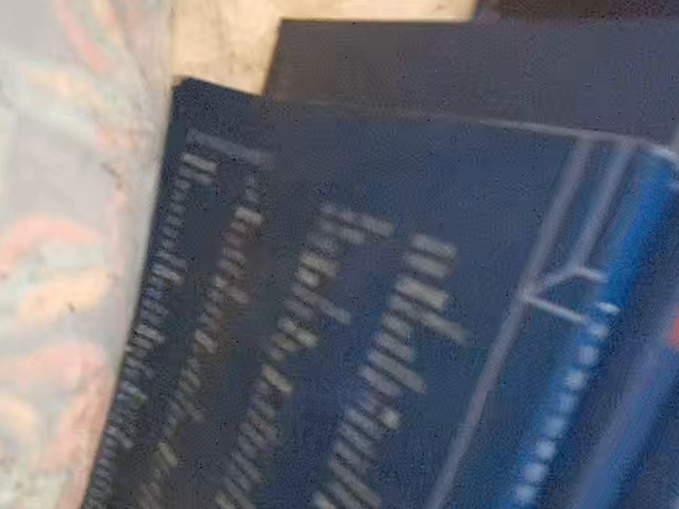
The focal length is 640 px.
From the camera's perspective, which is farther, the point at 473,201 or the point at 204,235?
the point at 204,235

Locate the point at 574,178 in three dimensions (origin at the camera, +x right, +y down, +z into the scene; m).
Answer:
(0.032, -0.009, 0.094)

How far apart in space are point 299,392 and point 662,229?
61mm

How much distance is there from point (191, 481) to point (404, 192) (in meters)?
0.071

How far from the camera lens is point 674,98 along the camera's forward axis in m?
0.095

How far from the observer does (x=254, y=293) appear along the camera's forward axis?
0.131m

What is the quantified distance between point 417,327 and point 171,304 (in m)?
0.073

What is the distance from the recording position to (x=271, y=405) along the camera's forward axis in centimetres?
11.8

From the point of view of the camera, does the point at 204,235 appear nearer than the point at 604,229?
No

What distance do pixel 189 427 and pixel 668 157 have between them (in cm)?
9.9

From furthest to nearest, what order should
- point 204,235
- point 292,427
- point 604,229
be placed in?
point 204,235
point 292,427
point 604,229

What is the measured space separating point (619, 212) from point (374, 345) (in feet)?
0.133

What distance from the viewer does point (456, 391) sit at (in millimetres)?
96

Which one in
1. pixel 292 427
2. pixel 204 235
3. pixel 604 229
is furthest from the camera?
pixel 204 235

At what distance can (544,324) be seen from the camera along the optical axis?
0.090 metres

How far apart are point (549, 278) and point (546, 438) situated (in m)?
0.021

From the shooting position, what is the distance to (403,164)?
0.112 m

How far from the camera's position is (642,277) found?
0.292 feet

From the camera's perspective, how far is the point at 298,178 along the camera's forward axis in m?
0.130

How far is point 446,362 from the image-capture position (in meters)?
0.098

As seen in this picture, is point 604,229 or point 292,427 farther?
point 292,427

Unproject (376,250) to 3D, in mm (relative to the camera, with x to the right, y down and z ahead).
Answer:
(6, 0, 112)

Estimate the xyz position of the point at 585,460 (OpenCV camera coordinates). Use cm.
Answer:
(3.2, 2.6, 8.7)
